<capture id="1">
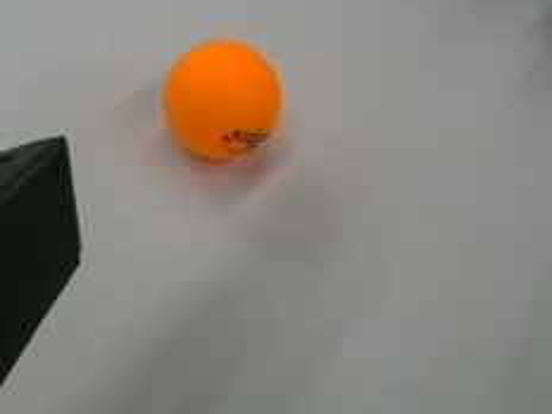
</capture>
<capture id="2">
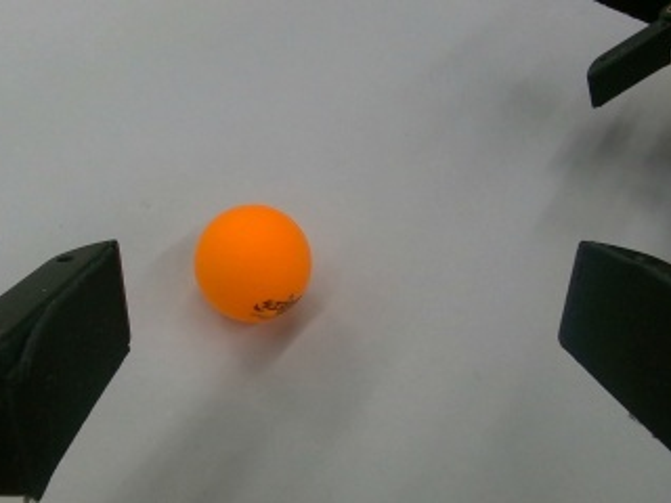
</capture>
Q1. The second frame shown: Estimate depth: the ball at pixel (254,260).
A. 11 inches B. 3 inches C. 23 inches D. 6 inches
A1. D.

